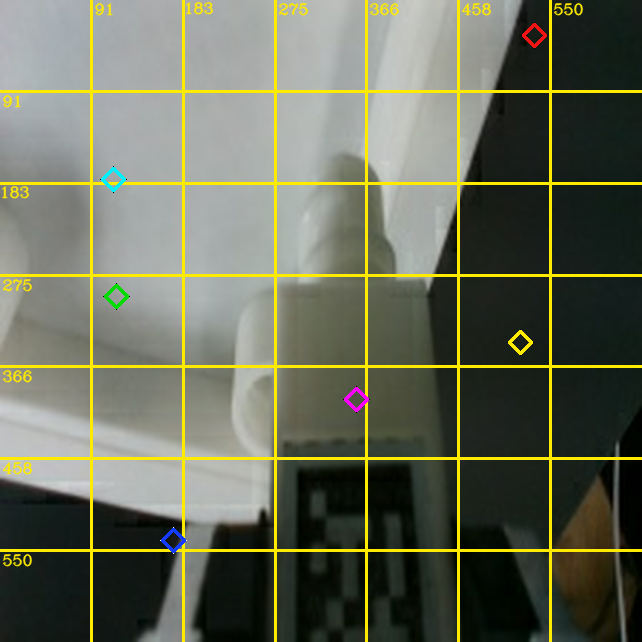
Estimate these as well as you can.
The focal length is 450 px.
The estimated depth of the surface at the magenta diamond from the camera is eight centimetres.
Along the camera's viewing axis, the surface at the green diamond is eighteen centimetres out.
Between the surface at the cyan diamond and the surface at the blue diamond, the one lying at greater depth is the surface at the blue diamond.
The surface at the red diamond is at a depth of sixteen centimetres.
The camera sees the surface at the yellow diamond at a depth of twenty-one centimetres.
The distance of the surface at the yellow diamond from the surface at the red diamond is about eight centimetres.
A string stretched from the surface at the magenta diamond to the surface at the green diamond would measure fourteen centimetres.
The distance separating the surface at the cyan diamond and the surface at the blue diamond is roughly thirteen centimetres.
